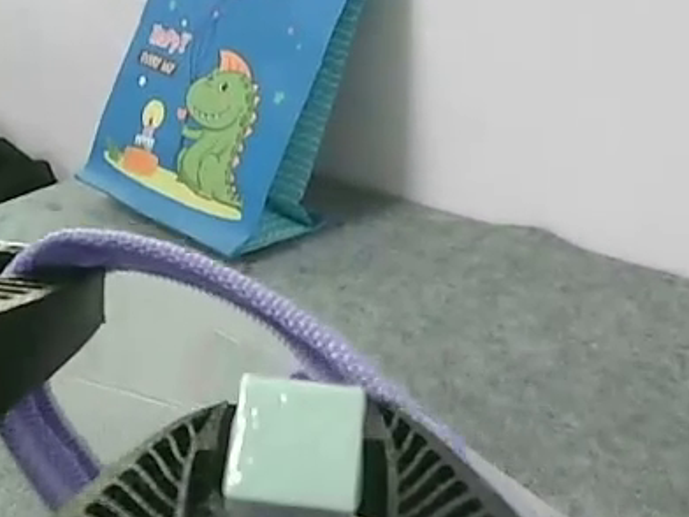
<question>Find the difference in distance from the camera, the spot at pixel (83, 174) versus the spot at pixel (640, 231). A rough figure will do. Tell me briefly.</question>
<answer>By about 148 mm.</answer>
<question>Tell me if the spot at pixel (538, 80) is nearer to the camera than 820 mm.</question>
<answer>Yep</answer>
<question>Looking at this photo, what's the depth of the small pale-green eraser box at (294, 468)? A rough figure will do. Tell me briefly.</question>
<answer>It's 114 mm away.</answer>
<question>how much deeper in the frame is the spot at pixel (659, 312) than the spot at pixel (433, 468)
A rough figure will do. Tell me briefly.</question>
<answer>It's 323 mm farther away.</answer>
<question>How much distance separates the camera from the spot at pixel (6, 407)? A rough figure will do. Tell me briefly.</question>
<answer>The camera is 150 mm from the spot at pixel (6, 407).</answer>
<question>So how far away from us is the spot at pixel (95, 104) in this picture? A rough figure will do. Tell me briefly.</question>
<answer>About 895 mm.</answer>
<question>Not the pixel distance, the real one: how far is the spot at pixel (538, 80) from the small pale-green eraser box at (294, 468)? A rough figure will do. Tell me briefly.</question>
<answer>It comes to 419 mm.</answer>
